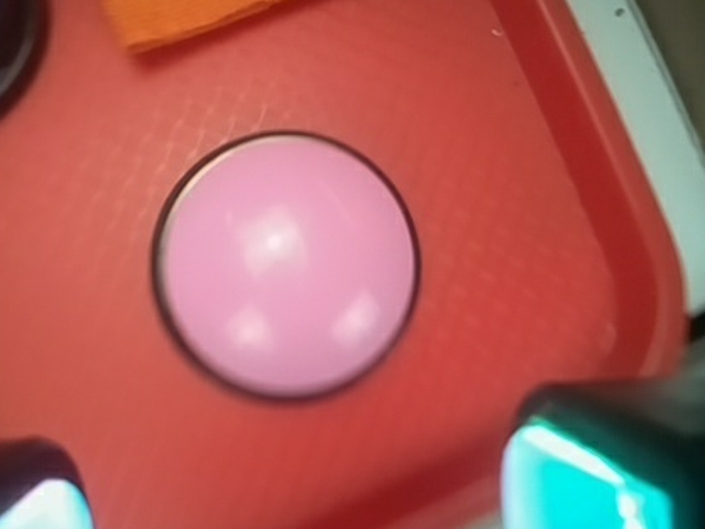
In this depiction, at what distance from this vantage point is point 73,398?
0.178 metres

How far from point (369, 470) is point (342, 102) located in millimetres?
129

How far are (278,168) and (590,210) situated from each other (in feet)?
0.382

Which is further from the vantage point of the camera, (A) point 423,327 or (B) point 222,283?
(A) point 423,327

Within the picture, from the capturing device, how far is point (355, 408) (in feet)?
0.631

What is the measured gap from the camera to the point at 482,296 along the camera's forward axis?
0.659 feet

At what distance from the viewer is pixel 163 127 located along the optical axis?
187 millimetres

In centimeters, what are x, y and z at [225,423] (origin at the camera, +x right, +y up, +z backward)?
(-4.3, -5.4, -18.5)

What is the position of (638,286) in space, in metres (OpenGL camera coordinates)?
(0.101, -0.008, -0.201)

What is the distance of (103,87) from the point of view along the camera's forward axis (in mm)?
184

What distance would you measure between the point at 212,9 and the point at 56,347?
12.4 cm

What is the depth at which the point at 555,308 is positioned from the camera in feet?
0.671

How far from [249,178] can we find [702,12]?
0.575ft

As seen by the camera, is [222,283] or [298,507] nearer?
[222,283]

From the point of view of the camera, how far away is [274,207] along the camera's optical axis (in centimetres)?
15.9

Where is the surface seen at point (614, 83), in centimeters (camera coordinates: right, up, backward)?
(10.1, 7.0, -22.0)

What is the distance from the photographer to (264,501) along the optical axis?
7.33 inches

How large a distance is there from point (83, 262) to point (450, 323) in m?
0.128

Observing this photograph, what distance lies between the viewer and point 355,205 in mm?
163

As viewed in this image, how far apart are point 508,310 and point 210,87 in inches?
5.13
